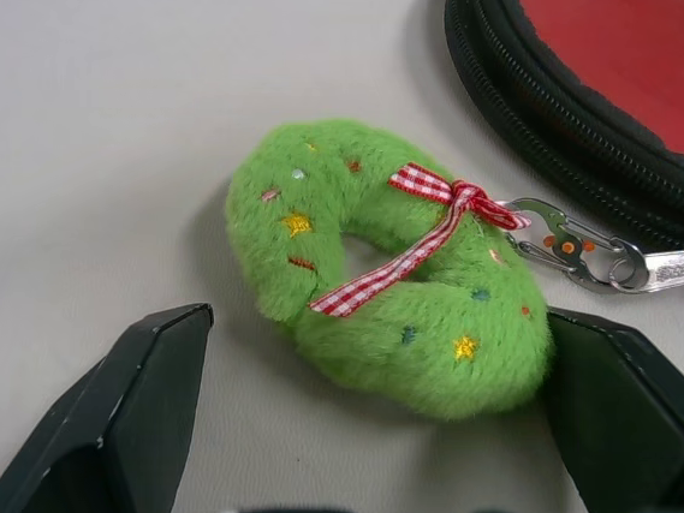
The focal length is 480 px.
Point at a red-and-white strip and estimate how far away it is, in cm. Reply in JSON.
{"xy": [464, 197], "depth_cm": 10.0}
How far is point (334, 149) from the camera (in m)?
0.110
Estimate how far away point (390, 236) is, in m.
0.108
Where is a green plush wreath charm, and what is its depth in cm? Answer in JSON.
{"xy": [440, 332], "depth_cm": 8.5}
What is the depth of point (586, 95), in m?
0.115
